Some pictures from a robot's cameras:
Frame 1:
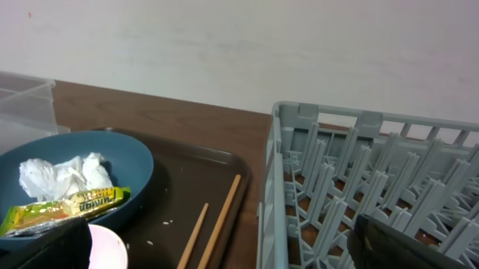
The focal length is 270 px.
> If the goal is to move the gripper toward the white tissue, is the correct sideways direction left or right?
Left
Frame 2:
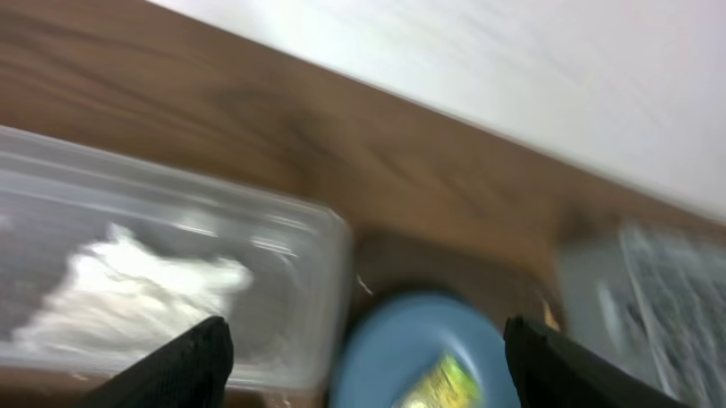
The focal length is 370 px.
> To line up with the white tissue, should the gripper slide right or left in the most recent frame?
Left
